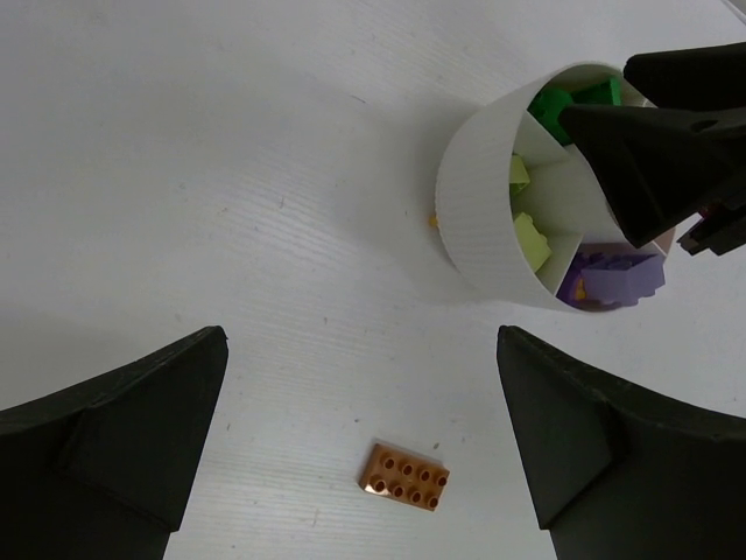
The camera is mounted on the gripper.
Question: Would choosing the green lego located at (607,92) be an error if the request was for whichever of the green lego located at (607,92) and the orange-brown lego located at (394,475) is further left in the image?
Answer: yes

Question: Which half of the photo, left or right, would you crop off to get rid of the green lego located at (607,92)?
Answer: right

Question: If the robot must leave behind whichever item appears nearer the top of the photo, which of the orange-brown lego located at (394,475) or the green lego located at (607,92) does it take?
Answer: the orange-brown lego

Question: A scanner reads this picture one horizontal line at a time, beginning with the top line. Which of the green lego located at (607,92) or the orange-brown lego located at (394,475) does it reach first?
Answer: the green lego

